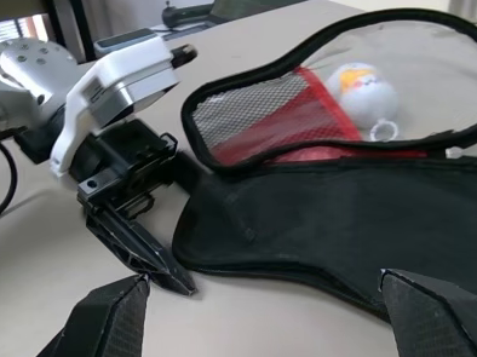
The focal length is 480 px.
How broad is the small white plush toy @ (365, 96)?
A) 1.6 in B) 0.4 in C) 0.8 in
A) 1.6 in
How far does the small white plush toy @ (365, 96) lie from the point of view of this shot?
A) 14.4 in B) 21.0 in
A) 14.4 in
